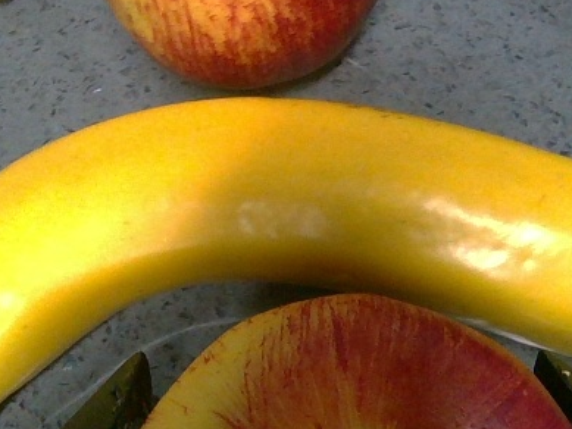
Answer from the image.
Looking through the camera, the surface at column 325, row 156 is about 11.3 cm away.
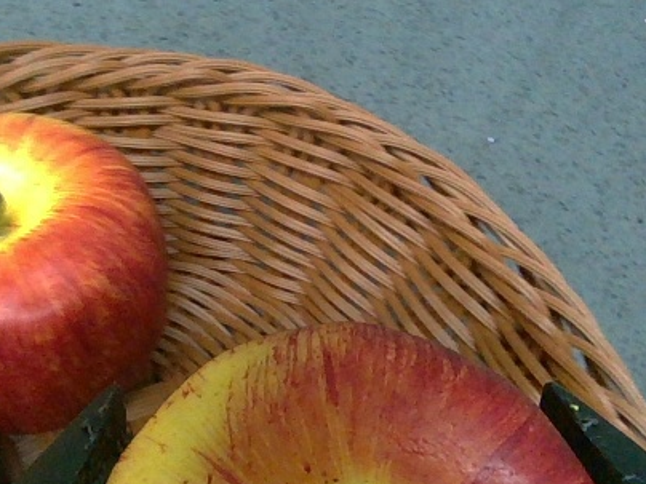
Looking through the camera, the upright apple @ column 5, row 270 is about 11.9 cm away.
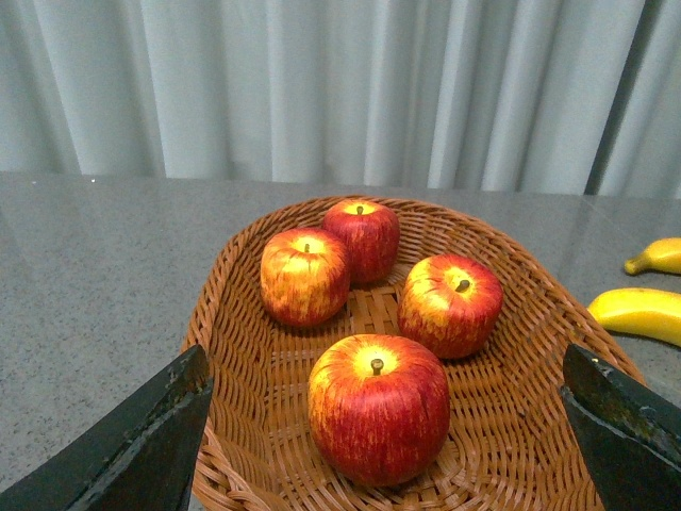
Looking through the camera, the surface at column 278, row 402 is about 26.5 cm away.
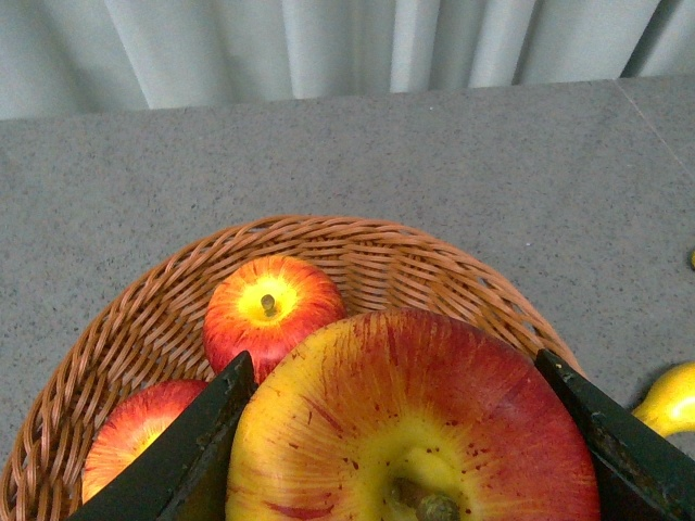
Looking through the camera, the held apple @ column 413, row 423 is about 7.2 cm away.
